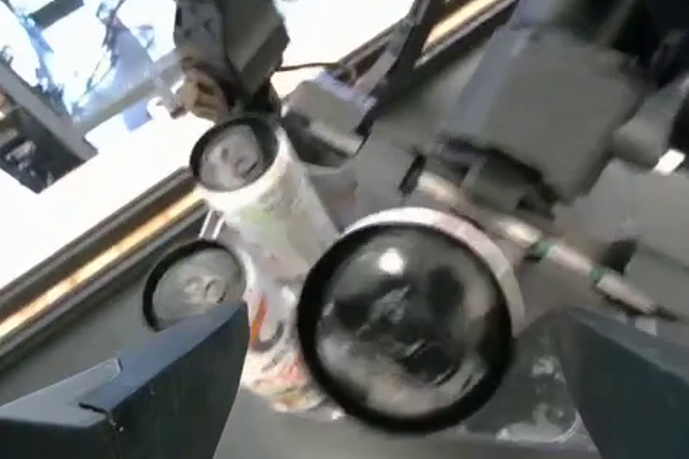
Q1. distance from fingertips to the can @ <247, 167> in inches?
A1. The separation between the fingertips and the can @ <247, 167> measures 6.6 in.

